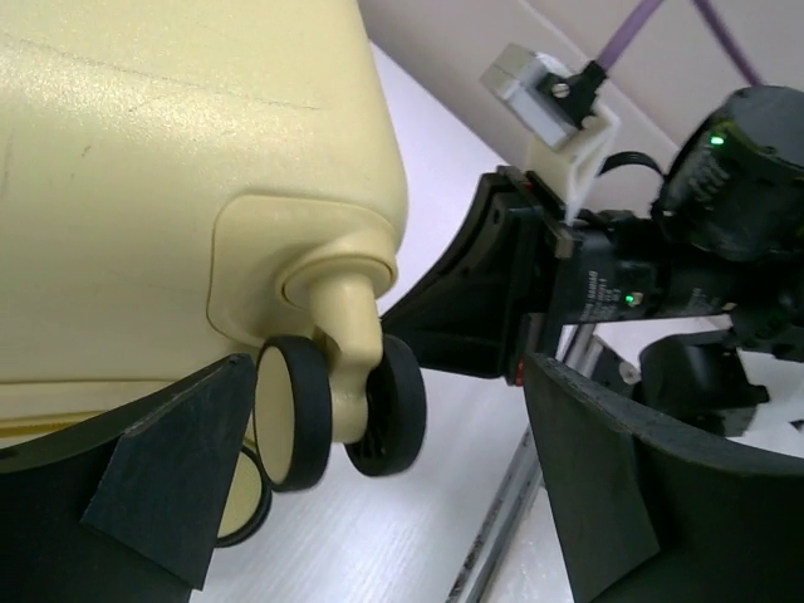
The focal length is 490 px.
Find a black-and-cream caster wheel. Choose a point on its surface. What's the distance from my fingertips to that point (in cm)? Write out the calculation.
Where the fingertips would meet: pixel (378, 357), depth ~ 14.9 cm
Black-and-cream caster wheel: pixel (390, 446), depth ~ 17.3 cm
Forward = object depth - fingertip depth = 17.3 - 14.9 = 2.4 cm
Right of the fingertips ~ 0.3 cm
Down from the fingertips ~ 3.4 cm
Distance = sqrt(forward**2 + right**2 + down**2) = sqrt(2.4**2 + 0.3**2 + 3.4**2) = 4.2 cm
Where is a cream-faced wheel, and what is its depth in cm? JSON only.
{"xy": [246, 509], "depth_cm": 28.2}
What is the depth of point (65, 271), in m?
0.146
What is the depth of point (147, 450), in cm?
8.9
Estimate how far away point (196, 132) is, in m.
0.148
